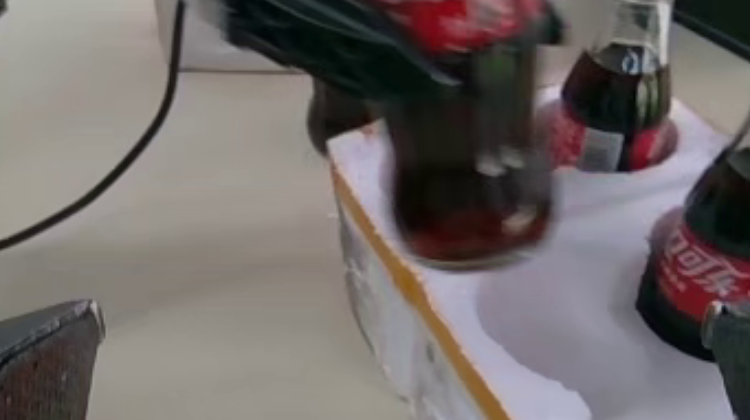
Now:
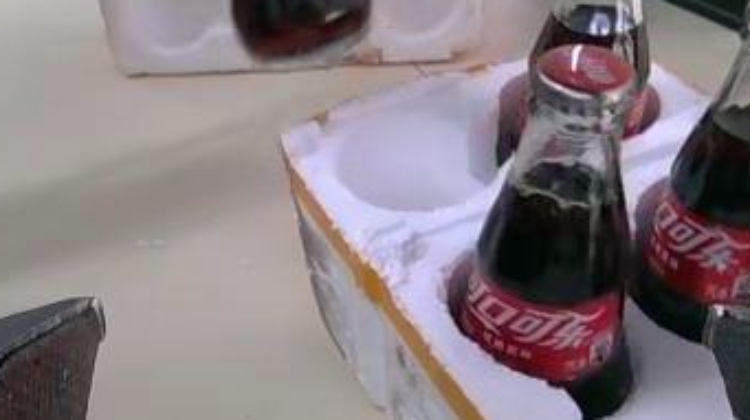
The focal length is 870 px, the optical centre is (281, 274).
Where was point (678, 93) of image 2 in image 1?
[695, 129]
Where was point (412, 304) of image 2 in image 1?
[445, 307]
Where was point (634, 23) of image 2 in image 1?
[660, 64]
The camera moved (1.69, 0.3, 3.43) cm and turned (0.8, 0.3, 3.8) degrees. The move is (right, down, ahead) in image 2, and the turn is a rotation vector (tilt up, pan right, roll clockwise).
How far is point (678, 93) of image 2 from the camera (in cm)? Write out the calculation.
Same point in image 1: (695, 129)
Lens distortion: small
With the camera's turn undone = (695, 129) rotated by (-0.8, -0.3, -3.8) degrees = (678, 115)
Shift in y = 115 - 93 = 22 px
Pixels from centre = 115 - 274 = -159 px
Depth = (focal length * move down - pixels from centre * move ahead) / shift = (870 * 0.3 - (-159) * 3.43) / 22 = (261 - (-545.37)) / 22 = 806.37 / 22 = 36.7 cm
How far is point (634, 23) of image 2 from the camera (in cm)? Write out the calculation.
Same point in image 1: (660, 64)
Lens distortion: small
With the camera's turn undone = (660, 64) rotated by (-0.8, -0.3, -3.8) degrees = (639, 53)
Shift in y = 53 - 23 = 30 px
Pixels from centre = 53 - 274 = -221 px
Depth = (focal length * move down - pixels from centre * move ahead) / shift = (870 * 0.3 - (-221) * 3.43) / 30 = (261 - (-758.03)) / 30 = 1019.03 / 30 = 34.0 cm
